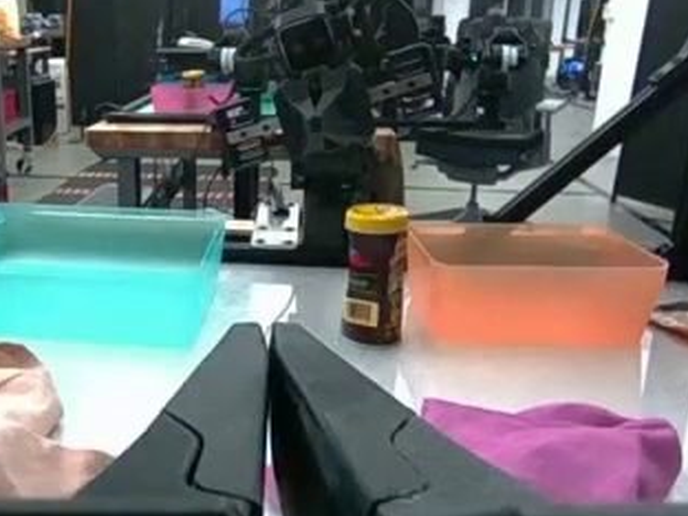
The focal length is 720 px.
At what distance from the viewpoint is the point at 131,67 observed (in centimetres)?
485.6

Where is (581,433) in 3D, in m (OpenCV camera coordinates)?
(0.119, 0.090, 0.400)

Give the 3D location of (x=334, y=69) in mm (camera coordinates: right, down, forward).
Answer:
(-10, -153, 585)

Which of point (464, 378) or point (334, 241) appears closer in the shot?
point (464, 378)

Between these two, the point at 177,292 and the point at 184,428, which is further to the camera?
the point at 177,292

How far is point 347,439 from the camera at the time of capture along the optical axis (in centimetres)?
7.1

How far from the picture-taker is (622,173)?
4520 millimetres

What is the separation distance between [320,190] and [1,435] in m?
0.476

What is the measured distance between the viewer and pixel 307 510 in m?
0.083

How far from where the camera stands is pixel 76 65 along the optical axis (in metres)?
4.842

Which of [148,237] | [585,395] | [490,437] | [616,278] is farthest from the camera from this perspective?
[148,237]

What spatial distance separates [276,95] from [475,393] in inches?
10.80

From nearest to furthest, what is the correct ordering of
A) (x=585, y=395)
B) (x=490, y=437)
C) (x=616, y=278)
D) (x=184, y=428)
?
(x=184, y=428) < (x=490, y=437) < (x=585, y=395) < (x=616, y=278)

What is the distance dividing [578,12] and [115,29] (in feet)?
9.861

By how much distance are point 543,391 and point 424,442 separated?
1.615ft

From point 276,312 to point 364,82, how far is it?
21.3 centimetres

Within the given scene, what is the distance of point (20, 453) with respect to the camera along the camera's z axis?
13.68 inches

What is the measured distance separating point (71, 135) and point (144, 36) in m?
1.030

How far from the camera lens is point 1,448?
0.334 meters

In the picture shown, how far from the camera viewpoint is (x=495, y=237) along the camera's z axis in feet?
2.280

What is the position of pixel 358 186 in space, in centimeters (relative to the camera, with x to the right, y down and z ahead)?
(1.1, -7.5, 75.5)

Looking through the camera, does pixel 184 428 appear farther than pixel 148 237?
No

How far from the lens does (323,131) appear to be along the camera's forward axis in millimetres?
544
